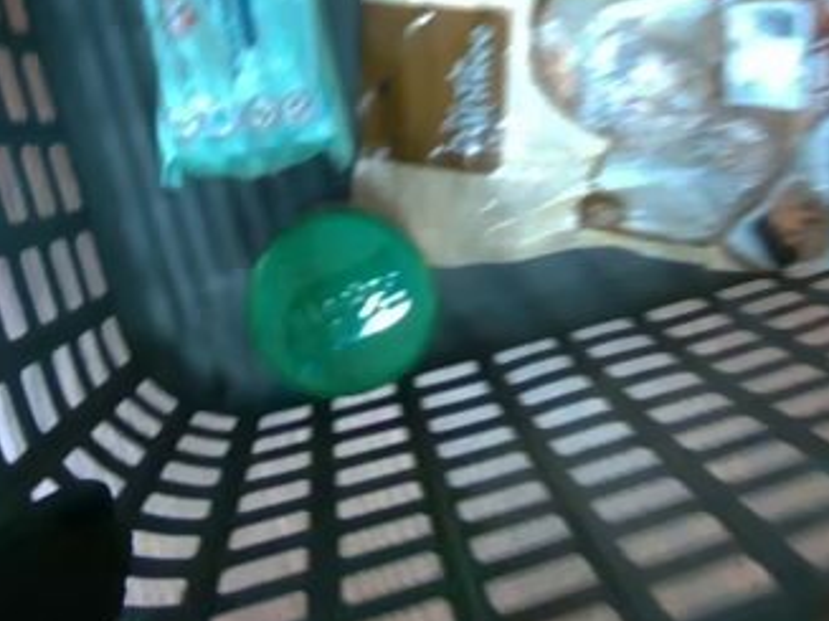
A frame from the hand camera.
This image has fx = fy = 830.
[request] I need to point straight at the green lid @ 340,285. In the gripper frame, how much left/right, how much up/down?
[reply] Shift 0.06m left and 0.07m down.
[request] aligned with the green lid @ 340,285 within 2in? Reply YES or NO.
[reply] NO
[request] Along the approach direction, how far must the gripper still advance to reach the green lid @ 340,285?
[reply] 0.18m or so.
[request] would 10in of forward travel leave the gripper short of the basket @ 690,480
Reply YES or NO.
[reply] NO
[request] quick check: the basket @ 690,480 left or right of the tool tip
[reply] Should be right.
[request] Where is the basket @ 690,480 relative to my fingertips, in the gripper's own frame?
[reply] Move the gripper 0.05m right, 0.10m down and 0.11m forward.
